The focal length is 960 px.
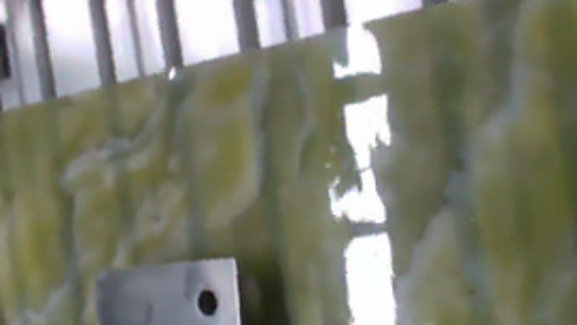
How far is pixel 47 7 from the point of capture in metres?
0.42

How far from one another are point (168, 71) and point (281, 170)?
0.07 m

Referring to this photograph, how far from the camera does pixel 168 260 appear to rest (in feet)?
1.25

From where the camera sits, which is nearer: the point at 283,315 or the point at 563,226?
the point at 563,226

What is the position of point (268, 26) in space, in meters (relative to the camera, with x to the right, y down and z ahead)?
(-0.007, -0.049, 0.350)

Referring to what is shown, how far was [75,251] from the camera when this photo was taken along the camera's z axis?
1.351ft

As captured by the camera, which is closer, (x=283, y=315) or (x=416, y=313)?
(x=416, y=313)

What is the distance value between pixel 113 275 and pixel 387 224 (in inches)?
4.65

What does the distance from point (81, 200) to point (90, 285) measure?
1.42 inches

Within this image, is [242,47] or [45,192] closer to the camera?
[242,47]

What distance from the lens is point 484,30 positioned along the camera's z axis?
299mm

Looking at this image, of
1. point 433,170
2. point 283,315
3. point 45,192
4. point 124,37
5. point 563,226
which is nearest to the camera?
point 563,226

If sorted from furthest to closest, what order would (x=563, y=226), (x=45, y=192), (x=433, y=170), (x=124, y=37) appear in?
(x=45, y=192), (x=124, y=37), (x=433, y=170), (x=563, y=226)

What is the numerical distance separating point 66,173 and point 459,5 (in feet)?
0.63

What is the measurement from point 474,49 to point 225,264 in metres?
0.12

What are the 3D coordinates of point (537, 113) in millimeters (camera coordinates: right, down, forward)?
(76, -15, 290)

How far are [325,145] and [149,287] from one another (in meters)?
0.09

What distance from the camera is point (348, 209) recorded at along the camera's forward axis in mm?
331

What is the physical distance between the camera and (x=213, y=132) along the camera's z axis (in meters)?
0.37

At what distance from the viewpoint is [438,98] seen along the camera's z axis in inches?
12.19

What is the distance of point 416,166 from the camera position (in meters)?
0.32

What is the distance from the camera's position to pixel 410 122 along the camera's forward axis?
316mm

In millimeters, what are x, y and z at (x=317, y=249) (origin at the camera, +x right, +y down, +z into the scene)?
(10, 31, 339)
